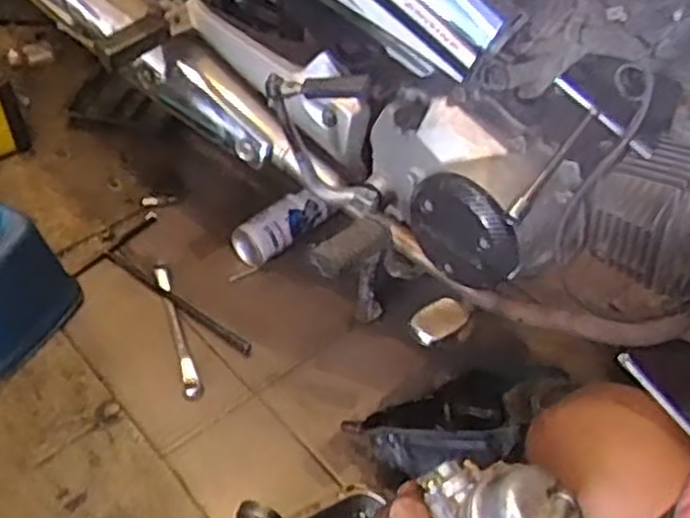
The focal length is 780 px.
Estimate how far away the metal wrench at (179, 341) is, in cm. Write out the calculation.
Edge pixels: (161, 265), (195, 400)
Real span across the view: about 19.9 cm
Span in pixels = sqrt((195 - 161)^2 + (400 - 265)^2) = 139 px
Depth = focal length * real span / span in pixels = 780 * 19.9 / 139 = 111.7 cm
